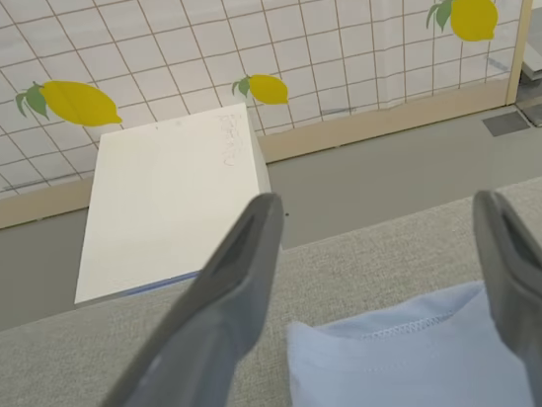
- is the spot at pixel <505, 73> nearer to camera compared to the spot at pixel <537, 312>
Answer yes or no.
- no
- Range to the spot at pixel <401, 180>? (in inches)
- The depth is 31.2 inches.
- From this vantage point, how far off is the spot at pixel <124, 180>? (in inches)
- 27.6 inches.
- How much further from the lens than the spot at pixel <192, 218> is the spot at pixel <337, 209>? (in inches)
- By about 6.6 inches.
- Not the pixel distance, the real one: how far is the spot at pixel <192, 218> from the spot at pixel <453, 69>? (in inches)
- My estimate is 19.0 inches.
